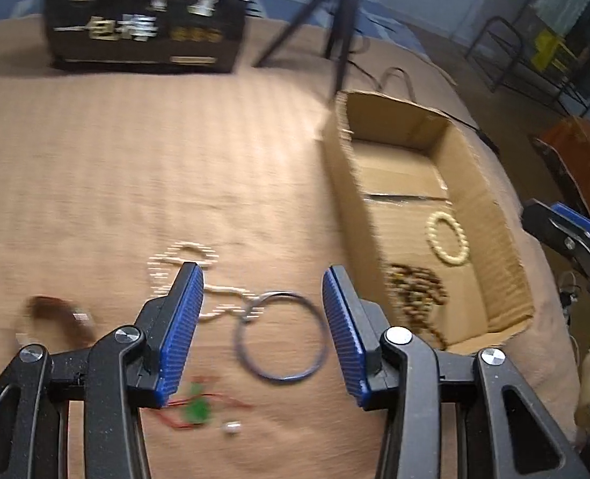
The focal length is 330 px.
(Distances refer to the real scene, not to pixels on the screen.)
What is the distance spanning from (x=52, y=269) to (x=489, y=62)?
2.458m

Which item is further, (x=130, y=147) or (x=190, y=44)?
(x=190, y=44)

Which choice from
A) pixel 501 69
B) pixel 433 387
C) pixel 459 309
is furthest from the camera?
pixel 501 69

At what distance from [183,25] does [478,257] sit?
0.406m

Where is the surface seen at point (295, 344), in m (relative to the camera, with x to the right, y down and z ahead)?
(0.002, 0.080, 0.242)

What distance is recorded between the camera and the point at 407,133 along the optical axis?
1.201 ft

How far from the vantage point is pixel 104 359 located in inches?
2.68

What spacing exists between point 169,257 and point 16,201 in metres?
0.147

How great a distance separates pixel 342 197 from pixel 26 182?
0.284 meters

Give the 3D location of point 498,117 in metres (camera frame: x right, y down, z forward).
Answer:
(1.037, -0.554, 1.345)

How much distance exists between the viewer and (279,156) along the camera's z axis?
320mm

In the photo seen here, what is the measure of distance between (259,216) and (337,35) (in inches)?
11.85

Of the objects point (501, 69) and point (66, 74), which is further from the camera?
point (501, 69)

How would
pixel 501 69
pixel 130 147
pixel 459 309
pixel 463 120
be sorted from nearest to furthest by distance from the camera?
1. pixel 130 147
2. pixel 459 309
3. pixel 463 120
4. pixel 501 69

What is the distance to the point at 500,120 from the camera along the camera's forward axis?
134.0 centimetres

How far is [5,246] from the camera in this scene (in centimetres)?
18.8

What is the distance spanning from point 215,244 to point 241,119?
5.83 inches

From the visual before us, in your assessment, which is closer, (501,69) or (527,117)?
(527,117)

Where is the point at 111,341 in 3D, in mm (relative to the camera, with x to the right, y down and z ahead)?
(-47, 29, 75)

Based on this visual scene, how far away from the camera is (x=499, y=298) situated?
29.4cm

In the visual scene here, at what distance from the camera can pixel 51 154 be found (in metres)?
0.234

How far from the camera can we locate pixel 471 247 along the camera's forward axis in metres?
0.333

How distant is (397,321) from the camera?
0.206m
